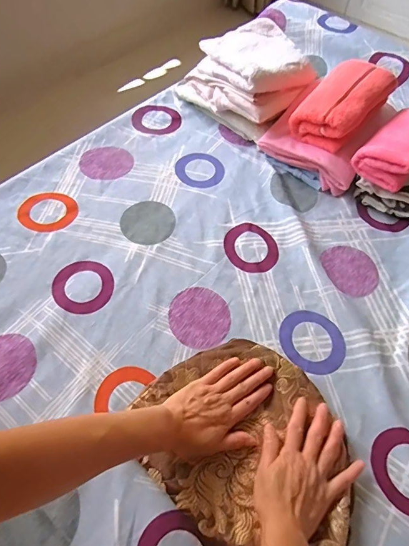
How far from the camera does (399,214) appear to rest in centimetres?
64.8

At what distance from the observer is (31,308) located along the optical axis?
1.868ft

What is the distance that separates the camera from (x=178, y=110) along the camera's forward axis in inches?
31.85

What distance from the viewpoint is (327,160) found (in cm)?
66.7

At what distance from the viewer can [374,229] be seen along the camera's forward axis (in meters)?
0.656

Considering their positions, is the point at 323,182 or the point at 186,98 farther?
the point at 186,98

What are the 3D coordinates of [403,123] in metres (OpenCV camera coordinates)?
(0.337, -0.253, 0.648)

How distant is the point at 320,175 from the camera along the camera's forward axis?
68.6cm

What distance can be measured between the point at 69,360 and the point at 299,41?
90.0cm

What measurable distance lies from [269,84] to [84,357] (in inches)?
21.89

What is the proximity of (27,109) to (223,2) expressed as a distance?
0.996m

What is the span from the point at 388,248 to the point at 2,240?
2.052ft

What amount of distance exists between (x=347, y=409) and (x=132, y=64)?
1676 mm

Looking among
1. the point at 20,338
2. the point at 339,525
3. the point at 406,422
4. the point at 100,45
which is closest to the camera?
the point at 339,525

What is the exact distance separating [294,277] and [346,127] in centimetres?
26.2

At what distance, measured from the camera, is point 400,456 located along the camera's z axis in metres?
0.470

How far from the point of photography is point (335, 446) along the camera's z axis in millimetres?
460

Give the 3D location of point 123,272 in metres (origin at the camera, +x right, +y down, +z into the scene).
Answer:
(-0.125, -0.001, 0.604)

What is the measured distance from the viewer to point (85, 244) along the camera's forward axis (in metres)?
0.626

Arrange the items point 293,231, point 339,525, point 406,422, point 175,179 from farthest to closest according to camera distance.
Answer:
point 175,179, point 293,231, point 406,422, point 339,525

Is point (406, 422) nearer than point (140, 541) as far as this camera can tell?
No

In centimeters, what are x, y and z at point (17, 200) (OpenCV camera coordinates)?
(-32.4, -12.7, 67.3)
